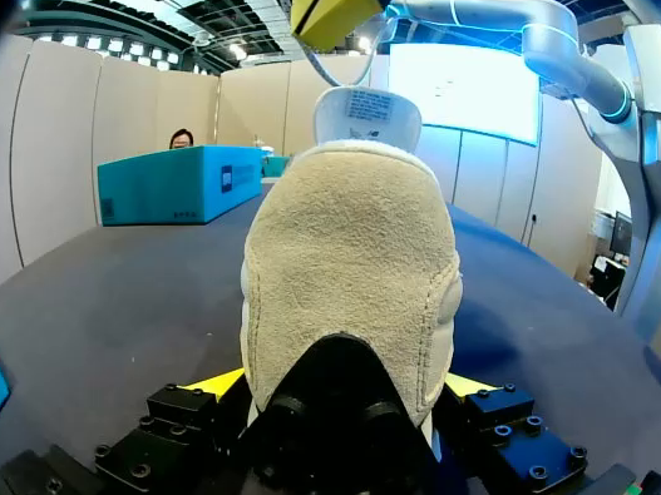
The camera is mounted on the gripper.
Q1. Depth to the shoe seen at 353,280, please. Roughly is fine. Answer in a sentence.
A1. The camera sees the shoe seen at 353,280 at a depth of 7 centimetres.

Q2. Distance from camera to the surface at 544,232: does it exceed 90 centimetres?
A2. yes

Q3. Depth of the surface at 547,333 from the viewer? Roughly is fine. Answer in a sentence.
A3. Seen from the camera, the surface at 547,333 lies at a depth of 18 centimetres.

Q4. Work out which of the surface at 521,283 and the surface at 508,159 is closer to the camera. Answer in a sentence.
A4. Checking the surface at 521,283 against the surface at 508,159, the one with less depth is the surface at 521,283.

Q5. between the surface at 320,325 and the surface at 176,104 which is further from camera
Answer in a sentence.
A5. For the surface at 320,325 versus the surface at 176,104, the deeper object is the surface at 176,104.

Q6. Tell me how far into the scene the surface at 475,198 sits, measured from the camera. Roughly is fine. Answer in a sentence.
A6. In camera coordinates, the surface at 475,198 has a depth of 199 centimetres.

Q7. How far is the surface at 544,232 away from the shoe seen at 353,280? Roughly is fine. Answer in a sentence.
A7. The distance of the surface at 544,232 from the shoe seen at 353,280 is about 272 centimetres.

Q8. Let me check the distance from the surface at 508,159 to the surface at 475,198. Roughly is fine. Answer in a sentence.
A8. The 3D distance between the surface at 508,159 and the surface at 475,198 comes to 52 centimetres.

